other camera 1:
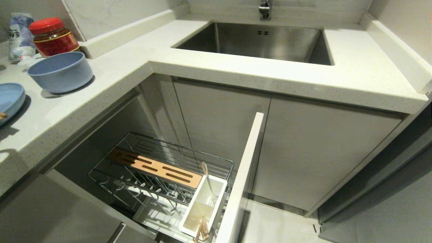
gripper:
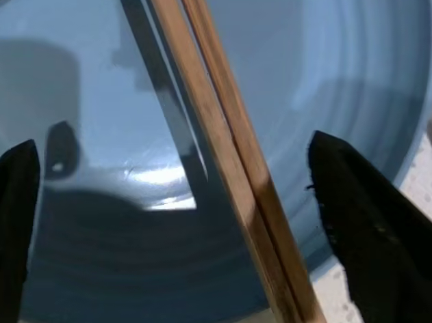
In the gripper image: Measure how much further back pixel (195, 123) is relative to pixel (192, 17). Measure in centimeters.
2.2
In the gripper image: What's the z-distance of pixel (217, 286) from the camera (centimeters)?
14.6
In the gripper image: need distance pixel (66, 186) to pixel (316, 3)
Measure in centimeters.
11.5
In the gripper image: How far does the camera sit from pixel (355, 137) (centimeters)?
16.5
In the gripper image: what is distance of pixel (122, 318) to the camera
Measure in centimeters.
13.2
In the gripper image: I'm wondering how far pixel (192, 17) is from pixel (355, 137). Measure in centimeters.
7.1
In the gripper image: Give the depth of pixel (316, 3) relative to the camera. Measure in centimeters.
17.6
